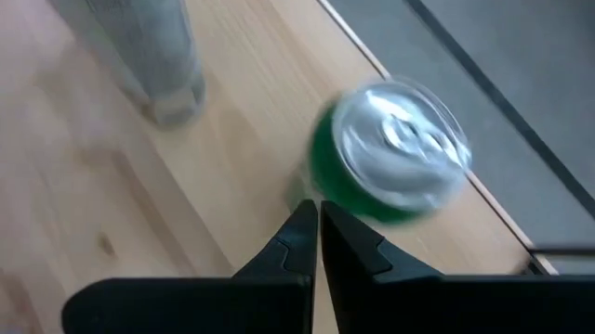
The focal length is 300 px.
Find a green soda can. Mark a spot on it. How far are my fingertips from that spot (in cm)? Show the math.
Where the fingertips would meet: pixel (326, 217), depth ~ 10.9 cm
Green soda can: pixel (389, 159), depth ~ 11.3 cm
Forward = object depth - fingertip depth = 11.3 - 10.9 = 0.4 cm
Right of the fingertips ~ 2.4 cm
Down from the fingertips ~ -2.1 cm
Distance = sqrt(forward**2 + right**2 + down**2) = sqrt(0.4**2 + 2.4**2 + (-2.1)**2) = 3.2 cm
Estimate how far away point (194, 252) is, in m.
0.25
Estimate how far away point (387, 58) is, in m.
1.33
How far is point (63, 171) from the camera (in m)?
0.25
